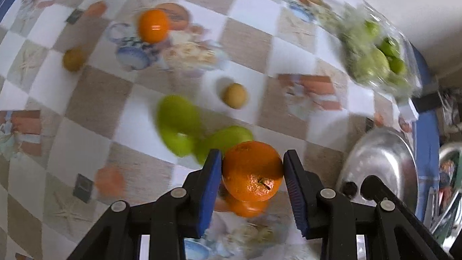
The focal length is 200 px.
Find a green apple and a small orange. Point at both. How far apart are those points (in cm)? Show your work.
Green apple: pixel (229, 137), depth ≈ 16.9 cm
Small orange: pixel (153, 24), depth ≈ 17.3 cm
Offset in the image plane ≈ 12.9 cm
Depth offset = 17.3 - 16.9 = 0.4 cm
Total distance = sqrt(offset in the image plane^2 + depth offset^2) = sqrt(12.9^2 + 0.4^2) = 12.9 cm
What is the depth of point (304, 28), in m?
0.28
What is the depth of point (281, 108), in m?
0.23
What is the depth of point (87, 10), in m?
0.18
